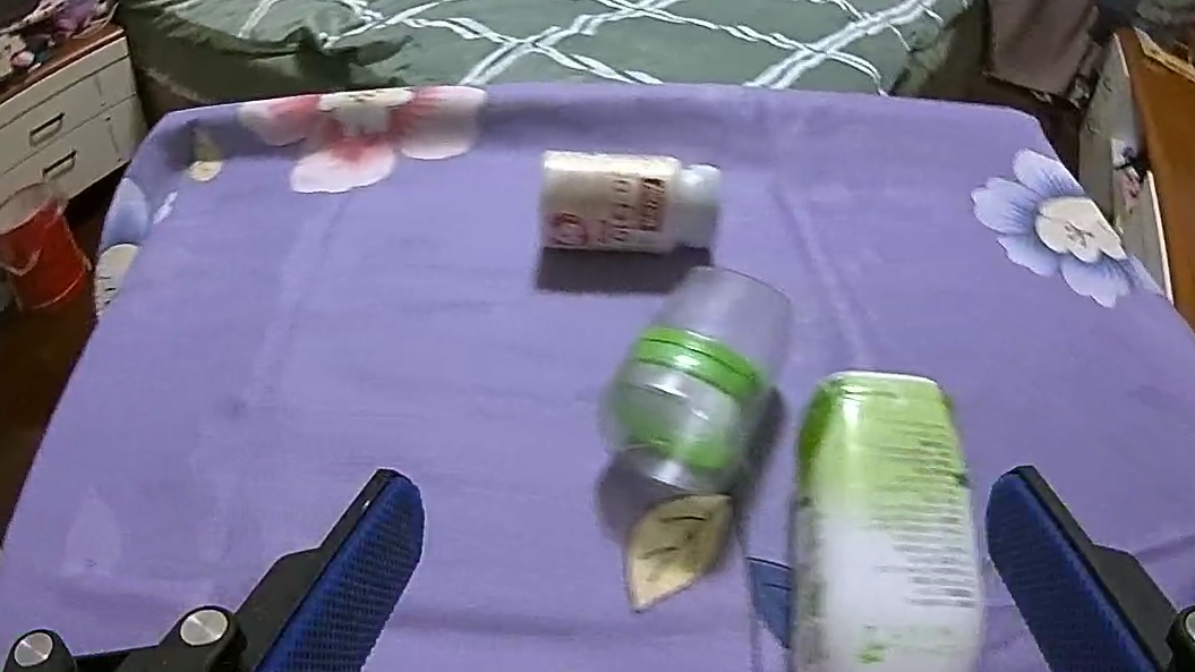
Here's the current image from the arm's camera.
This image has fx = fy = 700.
**If you ran a tape measure from the lens to each object, which of the white bottle located at (629, 219) or the green-white bottle located at (882, 609) would give the smaller reading?**
The green-white bottle.

**From the camera's view, which of left or right makes the statement 'the white bottle located at (629, 219) lies to the ___ of the green-white bottle located at (882, 609)' untrue?**
Right.

**Which way in the image would the white bottle located at (629, 219) need to slide to cover the green-white bottle located at (882, 609), right or left?**
Right.

**If an editor dragged the two together until they overlapped, respecting occlusion by depth, which of the green-white bottle located at (882, 609) or the white bottle located at (629, 219) would get covered?**
The white bottle.

